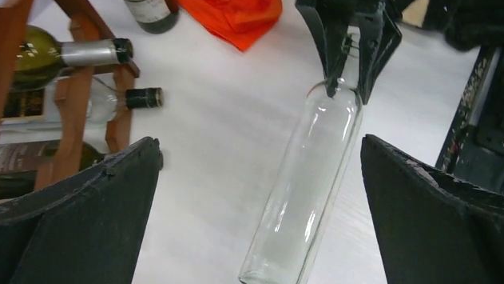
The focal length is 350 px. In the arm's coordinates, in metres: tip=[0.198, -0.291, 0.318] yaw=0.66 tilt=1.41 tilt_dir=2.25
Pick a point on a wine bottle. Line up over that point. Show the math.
Wine bottle: at (14, 158)
Where the gripper would land: (285, 231)
Offset right in the picture ≈ -0.315 m
Offset up in the picture ≈ 0.083 m
Picture right, in the arm's axes = (cos(yaw), sin(yaw)) = (cos(0.66), sin(0.66)) = (0.790, 0.613)
Picture up, in the arm's axes = (-sin(yaw), cos(yaw)) = (-0.613, 0.790)
Move = offset right × picture right + offset up × picture up = -0.315 × (0.790, 0.613) + 0.083 × (-0.613, 0.790) = (-0.300, -0.128) m
New position = tip + move = (0.198, -0.291) + (-0.300, -0.128) = (-0.102, -0.419) m
Length of the move = √((-0.300)² + (-0.128)²) = 0.326 m
Lined up to begin with (within 0.02 m)? 0.326 ≥ 0.02, so no
